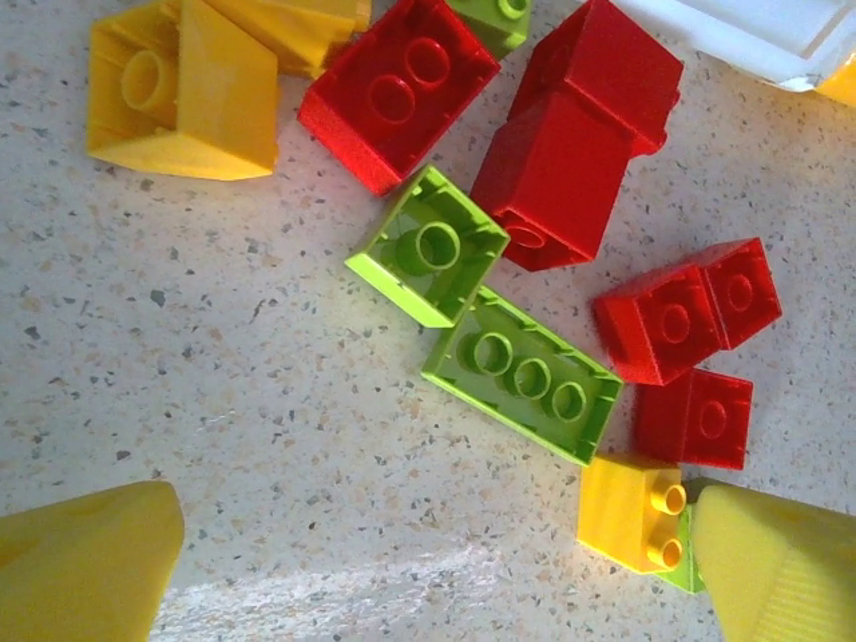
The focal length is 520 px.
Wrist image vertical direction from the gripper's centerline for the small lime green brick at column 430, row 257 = up
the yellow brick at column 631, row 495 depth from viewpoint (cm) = 16.3
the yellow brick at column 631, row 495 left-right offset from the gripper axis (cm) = 6.2 right
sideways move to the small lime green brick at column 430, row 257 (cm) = 0.2 left
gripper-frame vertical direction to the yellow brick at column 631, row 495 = down
